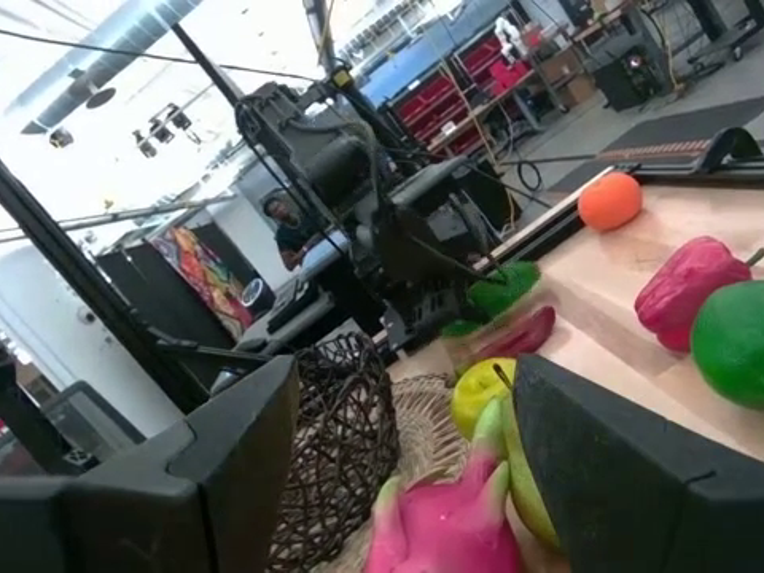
If the pink dragonfruit is ranked as less distant from the camera than the yellow-green fruit @ 483,387, is that ranking correct or wrong?
correct
Suppose you trimmed away the right half of the picture. Would most of the red pepper @ 701,268 remain?
no
If this photo were mirrored horizontally, which would appear on the right, the red pepper @ 701,268 or the pink dragonfruit?
the pink dragonfruit
Using a camera frame where z increases straight out from the lens, is the z value of the pink dragonfruit smaller than that of the yellow-green fruit @ 483,387?
yes
Which side of the yellow-green fruit @ 483,387 is its near side to the gripper, left or right, as the camera sees it?
left
